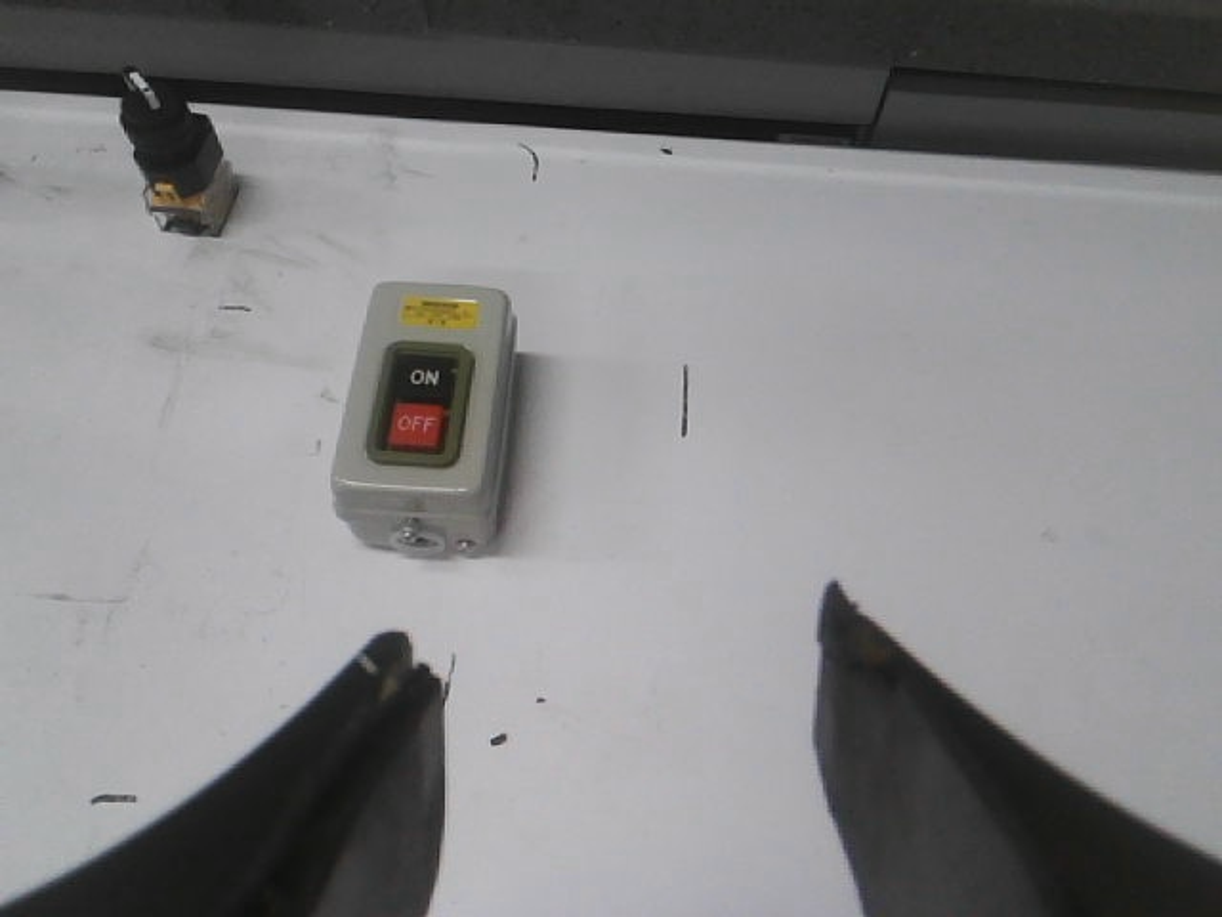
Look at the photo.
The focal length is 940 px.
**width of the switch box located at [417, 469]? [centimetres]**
6.0 cm.

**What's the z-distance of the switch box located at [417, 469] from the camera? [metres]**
0.331 m.

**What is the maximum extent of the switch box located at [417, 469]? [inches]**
4.2 in.

